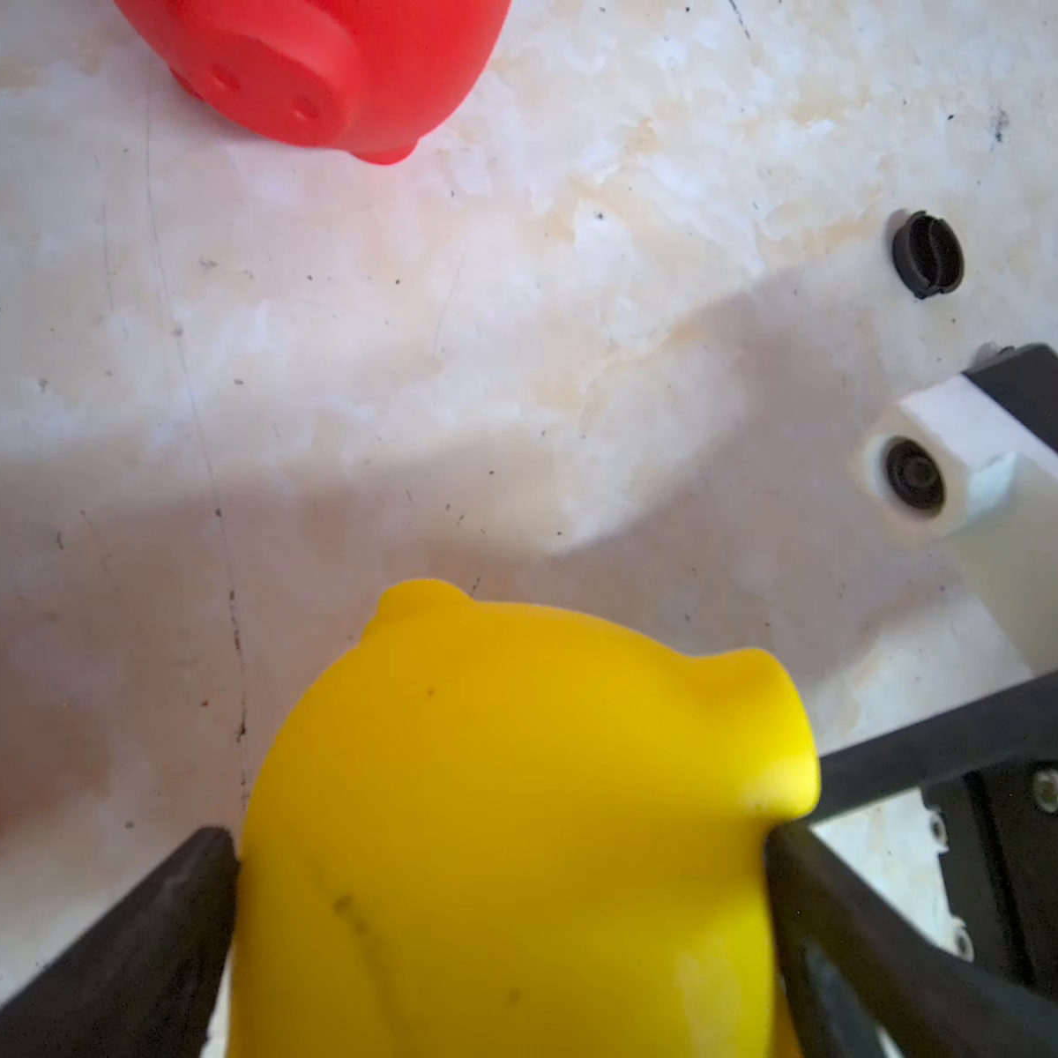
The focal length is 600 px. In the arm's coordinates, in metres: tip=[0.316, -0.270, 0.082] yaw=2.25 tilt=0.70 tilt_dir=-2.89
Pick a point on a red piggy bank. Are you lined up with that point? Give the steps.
Red piggy bank: pixel (349, 75)
Where the gripper would land if lowered vertically: (496, 859)
Error right in the picture ~ -0.026 m
Error up in the picture ~ 0.142 m
Picture right, in the arm's axes = (cos(yaw), sin(yaw)) = (cos(2.25), sin(2.25)) = (-0.628, 0.778)
Picture up, in the arm's axes = (-sin(yaw), cos(yaw)) = (-0.778, -0.628)
Move = error right * picture right + error up * picture up = -0.026 * (-0.628, 0.778) + 0.142 * (-0.778, -0.628) = (-0.094, -0.109) m
New position = tip + move = (0.316, -0.270) + (-0.094, -0.109) = (0.222, -0.379) m
Distance to move = sqrt((-0.094)**2 + (-0.109)**2) = 0.144 m
Lined up (within 0.02 m)? 0.144 >= 0.02, so no
